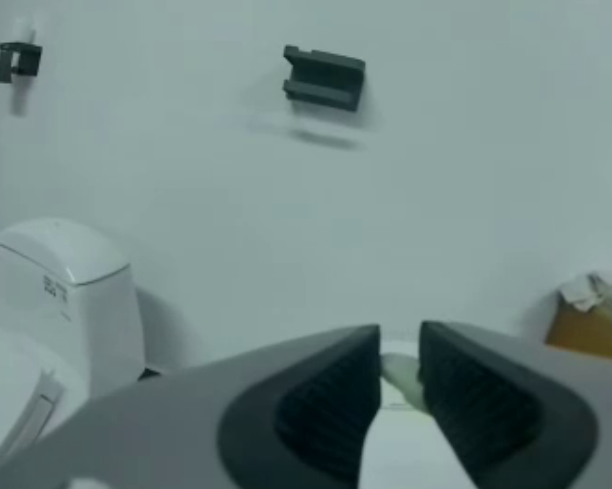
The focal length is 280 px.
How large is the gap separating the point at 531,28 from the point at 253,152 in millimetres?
775

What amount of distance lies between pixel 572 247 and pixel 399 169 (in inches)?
22.27

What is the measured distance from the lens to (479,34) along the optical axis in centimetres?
44.5

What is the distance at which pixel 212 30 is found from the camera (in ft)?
1.95

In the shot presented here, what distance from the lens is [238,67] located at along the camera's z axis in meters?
0.61

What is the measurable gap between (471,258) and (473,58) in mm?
515

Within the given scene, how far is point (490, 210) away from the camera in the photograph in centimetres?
58.9

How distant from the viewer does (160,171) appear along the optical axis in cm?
75.2

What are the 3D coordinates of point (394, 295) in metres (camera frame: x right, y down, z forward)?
(0.226, 0.141, 0.725)

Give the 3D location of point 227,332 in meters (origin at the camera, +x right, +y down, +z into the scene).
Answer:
(-0.242, 0.266, 0.885)

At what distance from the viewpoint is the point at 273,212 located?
2.349 feet

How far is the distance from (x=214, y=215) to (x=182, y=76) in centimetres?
36.7

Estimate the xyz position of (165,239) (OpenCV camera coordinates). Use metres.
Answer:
(-0.401, -0.004, 0.820)

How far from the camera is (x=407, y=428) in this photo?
44.5cm

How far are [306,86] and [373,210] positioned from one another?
324 millimetres

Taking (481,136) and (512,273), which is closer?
(481,136)

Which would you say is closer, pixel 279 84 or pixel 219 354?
pixel 279 84

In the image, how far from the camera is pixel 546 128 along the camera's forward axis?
478mm

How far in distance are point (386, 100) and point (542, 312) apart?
775 millimetres

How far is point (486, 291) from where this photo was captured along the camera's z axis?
26.31 inches

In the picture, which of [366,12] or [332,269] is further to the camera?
[332,269]
